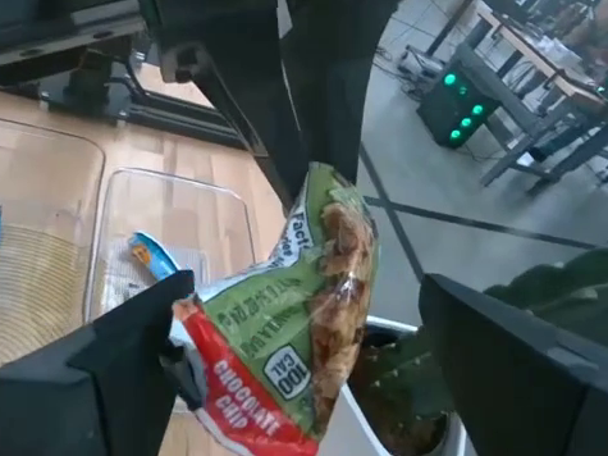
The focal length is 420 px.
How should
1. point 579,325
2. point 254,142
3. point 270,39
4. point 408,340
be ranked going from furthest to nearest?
point 408,340
point 579,325
point 254,142
point 270,39

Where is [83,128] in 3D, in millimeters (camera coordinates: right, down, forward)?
(-324, -146, 575)

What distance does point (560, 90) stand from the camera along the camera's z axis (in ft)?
9.72

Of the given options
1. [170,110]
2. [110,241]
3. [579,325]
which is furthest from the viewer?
[170,110]

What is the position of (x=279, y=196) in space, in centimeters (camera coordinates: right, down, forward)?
(-0.8, -1.0, 13.6)

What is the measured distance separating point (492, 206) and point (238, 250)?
9.857 feet

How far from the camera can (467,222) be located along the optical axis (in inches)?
112.25

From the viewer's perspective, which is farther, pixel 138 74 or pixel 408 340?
pixel 138 74

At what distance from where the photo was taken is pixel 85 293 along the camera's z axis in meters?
0.42

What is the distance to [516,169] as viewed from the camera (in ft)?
11.67

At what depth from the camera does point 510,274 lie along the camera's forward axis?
265.3 cm

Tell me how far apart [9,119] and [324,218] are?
0.60m

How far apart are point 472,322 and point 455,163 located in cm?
353.1

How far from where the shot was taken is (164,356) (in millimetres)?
80

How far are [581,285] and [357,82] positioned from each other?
18.2cm

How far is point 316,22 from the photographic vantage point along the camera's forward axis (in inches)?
4.52

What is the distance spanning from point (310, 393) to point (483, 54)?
431.2cm

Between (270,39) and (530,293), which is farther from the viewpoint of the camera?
(530,293)

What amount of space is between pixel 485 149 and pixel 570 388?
3949mm

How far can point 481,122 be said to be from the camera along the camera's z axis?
11.270 ft

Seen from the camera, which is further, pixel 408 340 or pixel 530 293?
pixel 408 340

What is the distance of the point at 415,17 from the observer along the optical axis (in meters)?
5.00

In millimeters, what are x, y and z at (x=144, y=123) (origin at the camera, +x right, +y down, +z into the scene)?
(-259, -168, 641)
